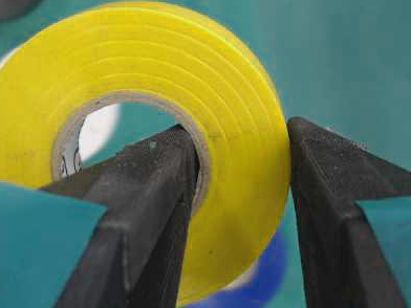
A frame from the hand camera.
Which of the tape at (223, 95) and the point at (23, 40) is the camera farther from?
the point at (23, 40)
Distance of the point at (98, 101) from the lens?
~14.7 cm
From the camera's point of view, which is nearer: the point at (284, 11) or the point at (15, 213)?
the point at (15, 213)
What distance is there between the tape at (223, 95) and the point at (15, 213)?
~6.9 cm
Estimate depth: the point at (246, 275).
~41.0 cm
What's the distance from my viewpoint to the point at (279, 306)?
~42.8 cm
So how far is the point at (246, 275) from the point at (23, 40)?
~20.0 cm
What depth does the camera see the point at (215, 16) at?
~41.4 cm
